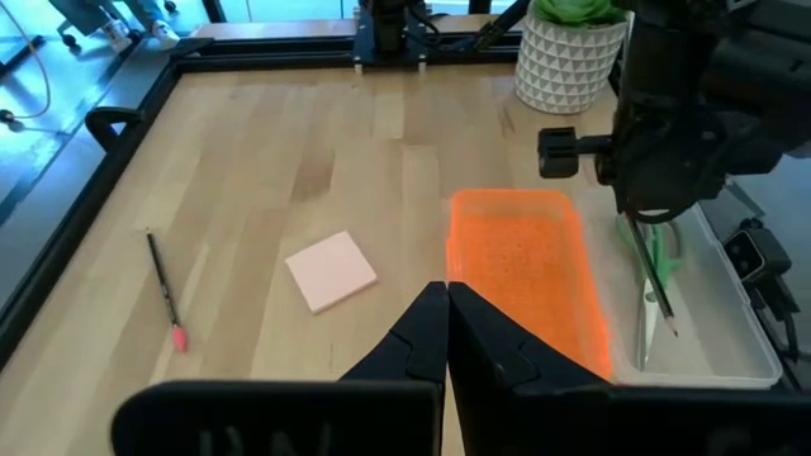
Tell me the along-axis distance from the gripper's tips to the green-handled scissors located at (665, 264). 29.6 cm
Approach-axis distance from fingertips to the pencil located at (179, 333), please. 24.8 cm
Would you need to slide right to line up with the green-handled scissors located at (665, 264)? Write 1 for yes and 0 for no. 1
If I want the fingers aimed exactly at the pencil located at (179, 333), how do I shift them without going forward? Left 23.9 cm and down 17.7 cm
